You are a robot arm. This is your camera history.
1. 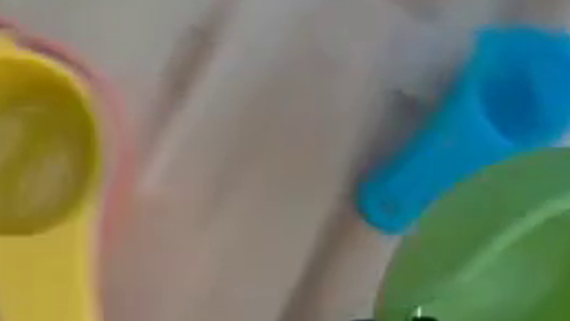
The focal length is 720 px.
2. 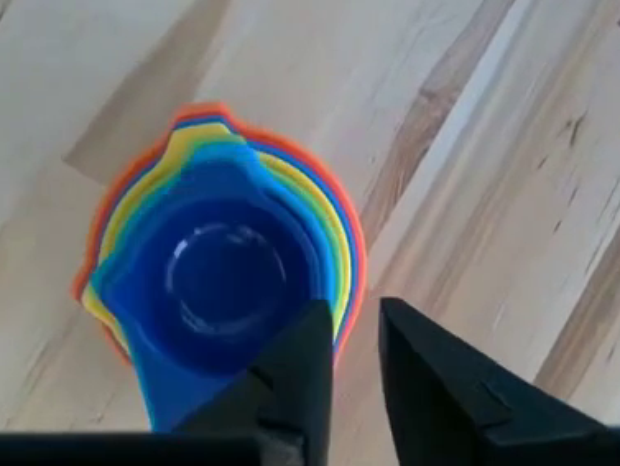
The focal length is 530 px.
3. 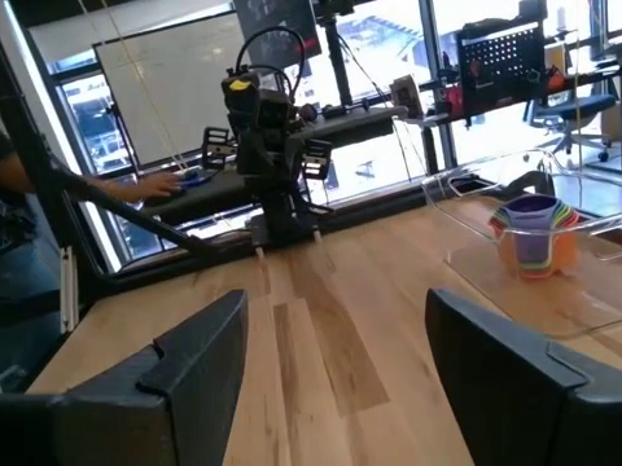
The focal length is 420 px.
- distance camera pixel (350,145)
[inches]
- 47.8 inches
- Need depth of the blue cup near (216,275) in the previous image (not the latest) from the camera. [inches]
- 5.9 inches
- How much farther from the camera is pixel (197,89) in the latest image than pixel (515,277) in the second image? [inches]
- 110.5 inches
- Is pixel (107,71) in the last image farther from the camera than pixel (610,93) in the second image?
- Yes
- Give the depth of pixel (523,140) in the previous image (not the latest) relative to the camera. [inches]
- 8.9 inches
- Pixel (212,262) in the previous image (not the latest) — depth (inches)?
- 5.9 inches
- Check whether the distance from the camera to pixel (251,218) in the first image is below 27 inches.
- Yes
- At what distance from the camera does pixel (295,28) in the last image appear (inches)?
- 49.0 inches
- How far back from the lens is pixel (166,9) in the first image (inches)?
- 13.9 inches
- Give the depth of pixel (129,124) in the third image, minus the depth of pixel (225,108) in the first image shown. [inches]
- 107.1 inches
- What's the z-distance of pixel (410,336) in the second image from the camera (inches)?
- 3.3 inches
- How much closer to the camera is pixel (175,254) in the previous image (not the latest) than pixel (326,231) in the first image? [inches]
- 8.0 inches
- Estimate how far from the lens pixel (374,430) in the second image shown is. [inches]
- 8.7 inches
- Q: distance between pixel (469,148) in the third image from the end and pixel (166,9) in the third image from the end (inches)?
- 6.4 inches
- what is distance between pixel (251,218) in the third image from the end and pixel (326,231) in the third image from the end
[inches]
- 1.5 inches
